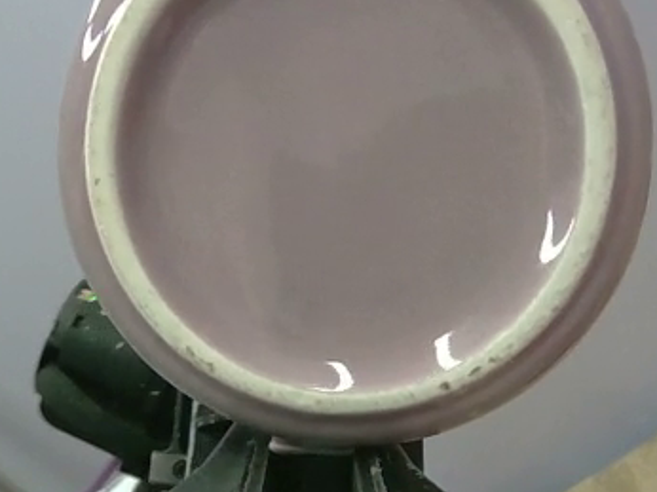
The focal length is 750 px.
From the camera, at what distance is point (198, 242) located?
0.348ft

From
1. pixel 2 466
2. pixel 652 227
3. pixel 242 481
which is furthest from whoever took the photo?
pixel 2 466

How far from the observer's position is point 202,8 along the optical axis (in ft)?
0.340

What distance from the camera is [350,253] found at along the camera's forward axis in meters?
0.105

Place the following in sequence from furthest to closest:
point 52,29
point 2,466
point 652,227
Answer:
point 2,466
point 652,227
point 52,29

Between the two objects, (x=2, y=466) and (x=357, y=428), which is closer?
(x=357, y=428)

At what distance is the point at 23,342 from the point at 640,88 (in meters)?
0.686

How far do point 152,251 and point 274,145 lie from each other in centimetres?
2.2

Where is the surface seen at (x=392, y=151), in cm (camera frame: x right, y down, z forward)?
(0.9, -1.3, 10.4)

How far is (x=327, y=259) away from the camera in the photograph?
0.105 m

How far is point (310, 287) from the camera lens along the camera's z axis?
4.15 inches

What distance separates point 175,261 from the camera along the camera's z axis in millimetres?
105

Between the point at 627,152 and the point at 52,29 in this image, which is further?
the point at 52,29

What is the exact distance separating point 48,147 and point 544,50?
1.958 ft

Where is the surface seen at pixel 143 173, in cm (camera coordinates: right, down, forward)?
(-2.6, -1.0, 10.6)

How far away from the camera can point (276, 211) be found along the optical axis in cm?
10.5

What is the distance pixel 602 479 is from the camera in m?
0.701

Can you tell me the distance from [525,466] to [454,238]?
0.713m

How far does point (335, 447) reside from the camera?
10.7cm

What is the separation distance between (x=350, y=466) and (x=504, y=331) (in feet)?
0.105

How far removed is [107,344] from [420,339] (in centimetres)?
22.5

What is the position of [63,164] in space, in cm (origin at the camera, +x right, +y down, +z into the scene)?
(-3.8, -1.2, 10.8)

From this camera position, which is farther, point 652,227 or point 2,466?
point 2,466
